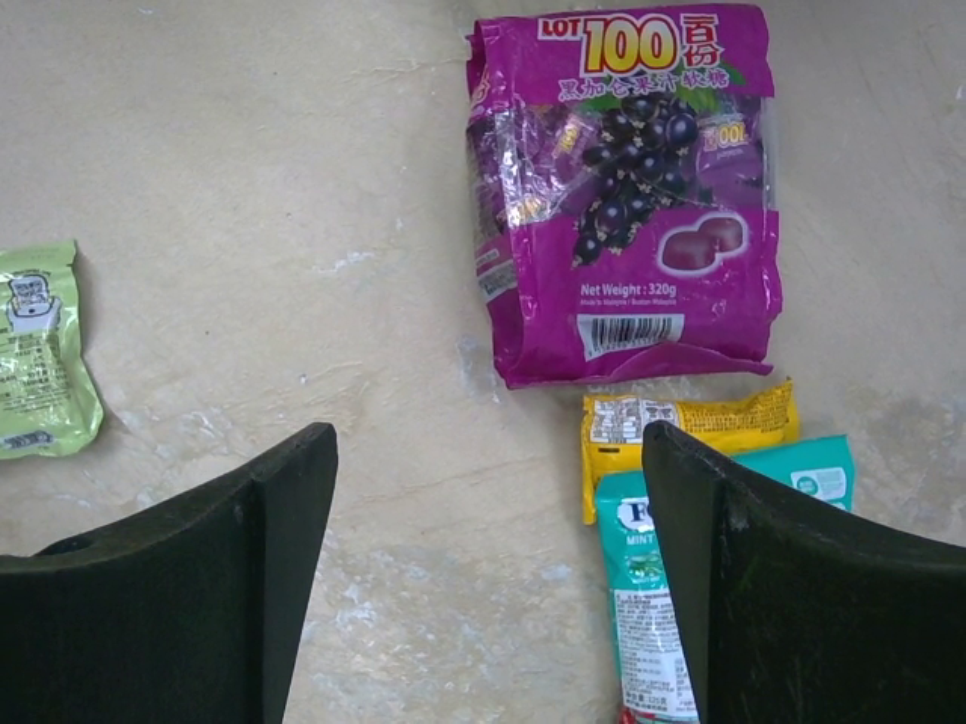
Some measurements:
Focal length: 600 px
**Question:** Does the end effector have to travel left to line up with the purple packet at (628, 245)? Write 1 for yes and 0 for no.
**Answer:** 0

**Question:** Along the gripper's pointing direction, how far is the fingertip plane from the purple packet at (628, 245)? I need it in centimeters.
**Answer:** roughly 12.0 cm

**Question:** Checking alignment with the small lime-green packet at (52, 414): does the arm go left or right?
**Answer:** left

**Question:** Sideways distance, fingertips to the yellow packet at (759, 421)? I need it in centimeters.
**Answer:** right: 13.3 cm

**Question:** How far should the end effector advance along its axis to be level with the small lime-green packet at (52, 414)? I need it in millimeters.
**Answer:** roughly 68 mm

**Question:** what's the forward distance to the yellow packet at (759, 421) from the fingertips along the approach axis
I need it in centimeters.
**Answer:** roughly 8.1 cm

